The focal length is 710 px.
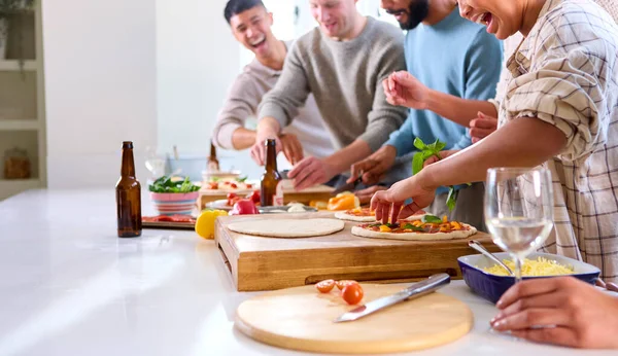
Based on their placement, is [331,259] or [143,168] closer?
[331,259]

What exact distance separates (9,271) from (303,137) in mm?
2640

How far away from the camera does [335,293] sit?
1.21 m

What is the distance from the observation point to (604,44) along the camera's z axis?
1.28m

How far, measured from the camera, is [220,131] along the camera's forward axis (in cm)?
402

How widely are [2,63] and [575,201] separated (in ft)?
12.8

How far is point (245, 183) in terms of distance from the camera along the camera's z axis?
3.10 meters

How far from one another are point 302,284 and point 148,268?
397 mm

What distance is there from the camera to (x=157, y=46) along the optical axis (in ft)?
15.2

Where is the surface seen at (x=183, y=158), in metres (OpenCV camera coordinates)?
(-0.80, -0.12, 4.52)

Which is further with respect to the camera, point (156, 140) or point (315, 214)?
point (156, 140)

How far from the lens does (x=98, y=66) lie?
427cm

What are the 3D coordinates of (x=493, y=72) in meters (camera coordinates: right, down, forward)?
(0.64, -0.36, 2.44)

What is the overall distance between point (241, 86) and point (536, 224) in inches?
135

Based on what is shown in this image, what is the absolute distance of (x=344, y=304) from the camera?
3.73 ft

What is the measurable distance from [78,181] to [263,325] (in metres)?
3.58

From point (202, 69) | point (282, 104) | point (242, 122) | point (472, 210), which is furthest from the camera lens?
point (202, 69)

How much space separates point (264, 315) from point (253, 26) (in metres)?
3.13

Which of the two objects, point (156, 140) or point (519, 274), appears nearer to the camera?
point (519, 274)

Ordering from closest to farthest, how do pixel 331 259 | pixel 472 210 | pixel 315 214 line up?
pixel 331 259, pixel 315 214, pixel 472 210

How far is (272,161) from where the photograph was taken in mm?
2400

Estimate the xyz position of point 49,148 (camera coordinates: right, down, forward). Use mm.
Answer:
(-1561, -177, 4266)

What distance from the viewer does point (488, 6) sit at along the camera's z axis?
1.44 meters
